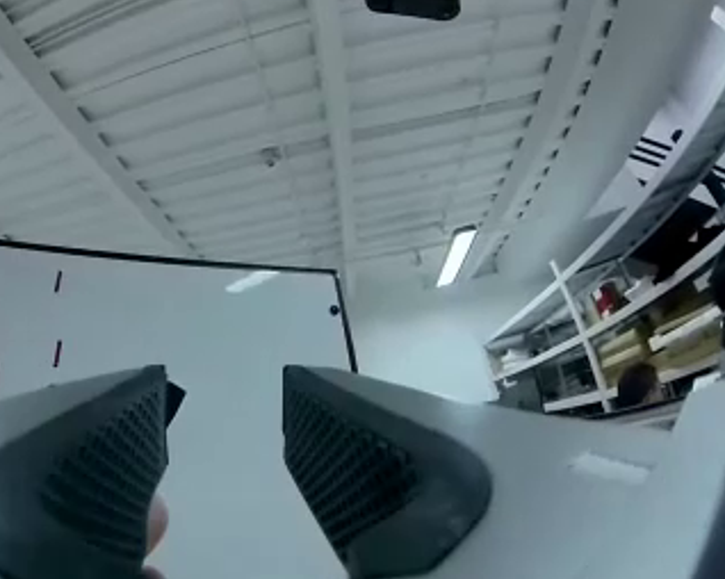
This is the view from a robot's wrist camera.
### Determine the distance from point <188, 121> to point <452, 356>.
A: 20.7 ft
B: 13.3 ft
B: 13.3 ft

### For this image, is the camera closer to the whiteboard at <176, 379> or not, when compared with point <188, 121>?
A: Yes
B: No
A: Yes

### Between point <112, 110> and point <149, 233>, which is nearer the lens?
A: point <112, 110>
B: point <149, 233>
A: point <112, 110>

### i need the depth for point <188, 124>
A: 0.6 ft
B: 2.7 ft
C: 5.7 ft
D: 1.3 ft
C: 5.7 ft

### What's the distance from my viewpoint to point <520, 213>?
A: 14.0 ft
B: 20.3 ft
A: 14.0 ft

